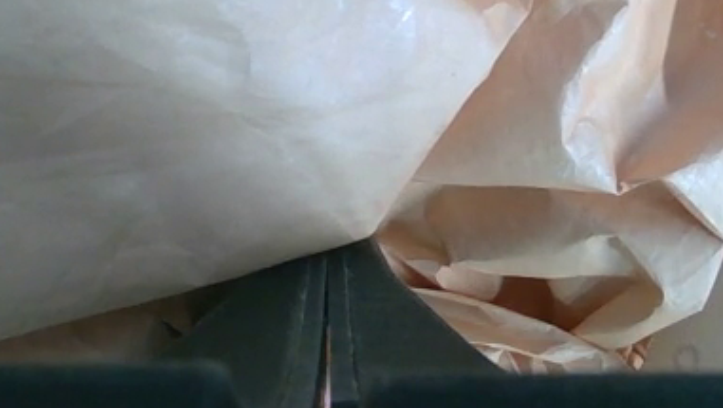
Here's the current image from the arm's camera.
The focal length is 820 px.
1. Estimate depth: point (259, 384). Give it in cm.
7.3cm
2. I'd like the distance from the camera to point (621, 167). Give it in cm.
12.5cm
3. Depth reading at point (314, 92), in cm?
9.3cm
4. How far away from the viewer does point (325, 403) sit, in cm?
8.1cm
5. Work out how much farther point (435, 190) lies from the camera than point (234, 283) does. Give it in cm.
3.1cm
